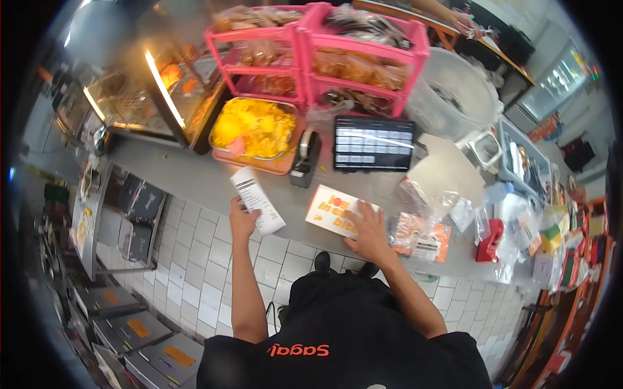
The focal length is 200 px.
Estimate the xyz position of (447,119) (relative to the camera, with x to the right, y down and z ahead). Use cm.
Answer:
(41.8, -22.5, 50.6)

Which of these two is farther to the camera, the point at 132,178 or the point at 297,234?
the point at 132,178

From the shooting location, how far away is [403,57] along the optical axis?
348 mm

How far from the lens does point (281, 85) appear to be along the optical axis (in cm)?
64.4

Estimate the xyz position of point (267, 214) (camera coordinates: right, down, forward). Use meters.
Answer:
(-0.144, 0.071, 0.579)

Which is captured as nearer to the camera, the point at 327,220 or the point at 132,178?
the point at 327,220

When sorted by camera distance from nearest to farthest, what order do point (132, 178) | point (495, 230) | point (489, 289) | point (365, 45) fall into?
point (365, 45) → point (495, 230) → point (132, 178) → point (489, 289)

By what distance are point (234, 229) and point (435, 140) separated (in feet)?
1.97

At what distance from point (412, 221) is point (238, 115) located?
24.66 inches

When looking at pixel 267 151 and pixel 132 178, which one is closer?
pixel 267 151

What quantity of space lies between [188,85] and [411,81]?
2.292ft

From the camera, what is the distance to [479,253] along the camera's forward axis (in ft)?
1.65

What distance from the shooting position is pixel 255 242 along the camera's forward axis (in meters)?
1.41

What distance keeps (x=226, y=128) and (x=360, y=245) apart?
54.3 cm

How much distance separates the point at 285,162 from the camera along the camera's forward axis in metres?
0.63

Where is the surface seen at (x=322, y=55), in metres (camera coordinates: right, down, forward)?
(0.016, -0.357, 0.442)

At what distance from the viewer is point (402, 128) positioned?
0.53 meters

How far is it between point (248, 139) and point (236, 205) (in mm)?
201

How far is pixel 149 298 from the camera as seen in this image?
4.525 feet

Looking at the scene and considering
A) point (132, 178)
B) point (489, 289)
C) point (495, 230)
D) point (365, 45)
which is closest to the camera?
point (365, 45)

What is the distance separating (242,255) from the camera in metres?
0.45

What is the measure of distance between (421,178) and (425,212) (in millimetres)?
98

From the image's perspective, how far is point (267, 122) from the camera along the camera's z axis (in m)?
0.57
